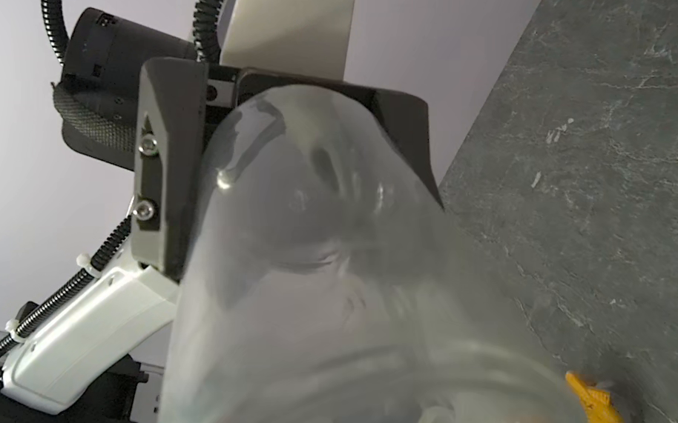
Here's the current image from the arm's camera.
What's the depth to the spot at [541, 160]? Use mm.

559 mm or so.

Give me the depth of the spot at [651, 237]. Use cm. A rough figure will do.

42 cm or so.

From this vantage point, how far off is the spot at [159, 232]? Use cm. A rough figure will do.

15 cm, roughly.

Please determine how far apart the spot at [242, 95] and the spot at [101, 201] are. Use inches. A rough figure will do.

roughly 22 in

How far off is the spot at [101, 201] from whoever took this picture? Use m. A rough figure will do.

Estimated at 0.66 m.

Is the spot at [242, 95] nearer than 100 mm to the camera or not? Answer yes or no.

no

